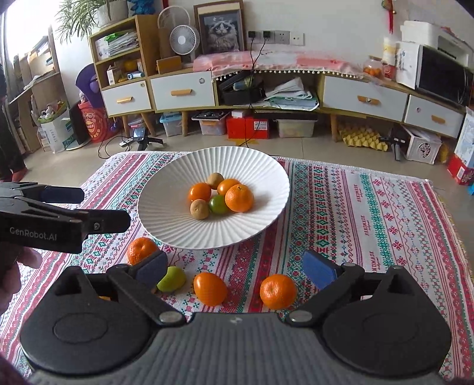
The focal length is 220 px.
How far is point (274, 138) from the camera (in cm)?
116.1
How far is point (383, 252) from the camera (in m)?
0.23
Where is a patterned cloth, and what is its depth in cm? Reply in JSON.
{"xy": [374, 219], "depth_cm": 28.1}
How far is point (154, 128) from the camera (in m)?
1.28
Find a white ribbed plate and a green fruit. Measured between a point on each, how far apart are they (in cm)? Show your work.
White ribbed plate: at (163, 205), depth: about 30.4 cm
Green fruit: at (175, 278), depth: about 22.3 cm
Gap in the image plane: about 8.7 cm
Depth gap = 30.4 - 22.3 = 8.1 cm
Total distance = sqrt(gap in the image plane^2 + depth gap^2) = sqrt(8.7^2 + 8.1^2) = 11.9 cm
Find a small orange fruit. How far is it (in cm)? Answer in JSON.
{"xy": [278, 292], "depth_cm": 19.4}
